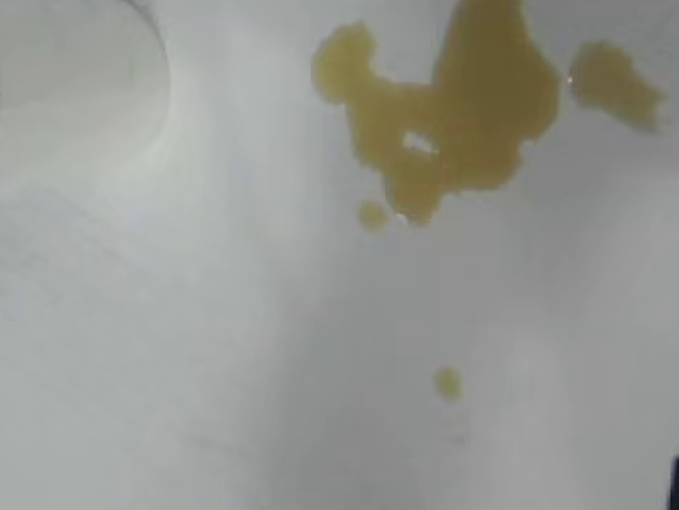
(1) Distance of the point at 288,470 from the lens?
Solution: About 31.7 centimeters.
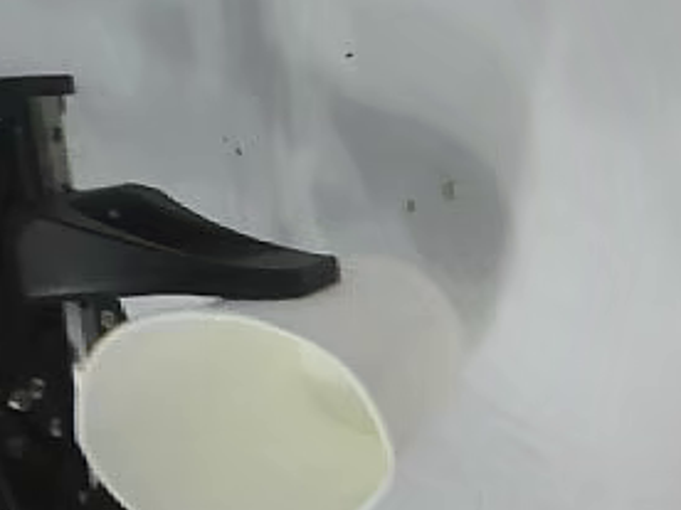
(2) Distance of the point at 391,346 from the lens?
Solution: About 30.7 centimeters.
